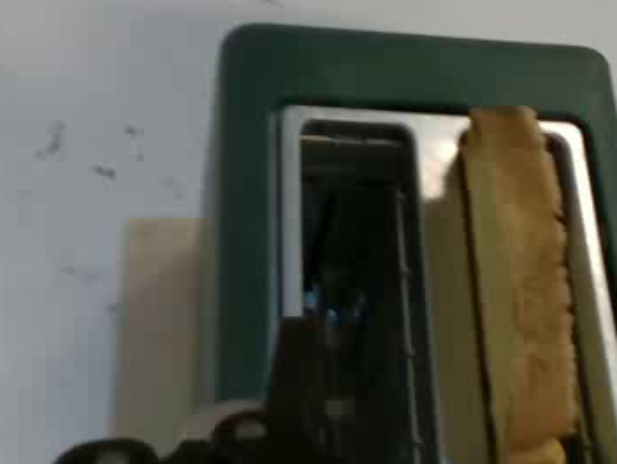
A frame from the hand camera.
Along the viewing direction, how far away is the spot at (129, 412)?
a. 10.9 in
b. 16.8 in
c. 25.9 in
b.
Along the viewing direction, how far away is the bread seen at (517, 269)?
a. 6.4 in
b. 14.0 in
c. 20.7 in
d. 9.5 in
d.
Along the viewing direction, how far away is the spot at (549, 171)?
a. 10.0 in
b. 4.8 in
a.
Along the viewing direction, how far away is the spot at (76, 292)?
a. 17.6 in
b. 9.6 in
a.
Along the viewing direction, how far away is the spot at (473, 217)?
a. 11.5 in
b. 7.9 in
a.
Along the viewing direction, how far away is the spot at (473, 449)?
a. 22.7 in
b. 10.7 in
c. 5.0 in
b.
